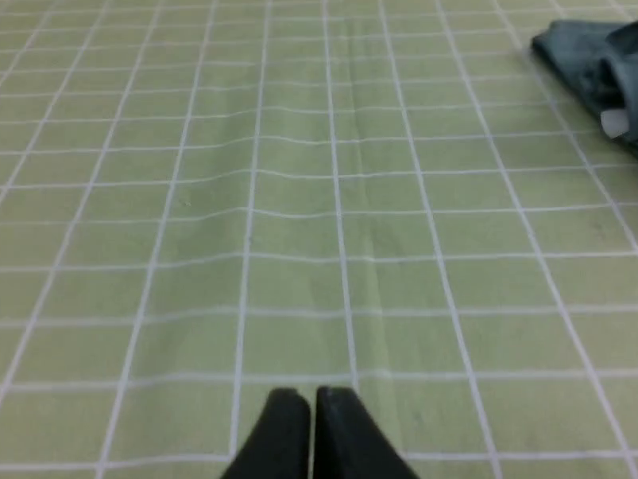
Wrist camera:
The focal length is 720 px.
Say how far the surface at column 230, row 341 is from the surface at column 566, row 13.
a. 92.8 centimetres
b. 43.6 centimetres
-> b
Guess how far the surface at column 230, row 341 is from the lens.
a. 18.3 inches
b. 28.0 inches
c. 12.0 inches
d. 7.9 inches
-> c
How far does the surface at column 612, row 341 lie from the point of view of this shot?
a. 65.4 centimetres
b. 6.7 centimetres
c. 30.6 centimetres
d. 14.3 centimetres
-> c
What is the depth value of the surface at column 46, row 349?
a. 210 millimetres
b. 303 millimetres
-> b
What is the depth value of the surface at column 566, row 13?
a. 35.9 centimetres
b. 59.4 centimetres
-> b
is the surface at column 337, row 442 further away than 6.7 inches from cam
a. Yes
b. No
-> b
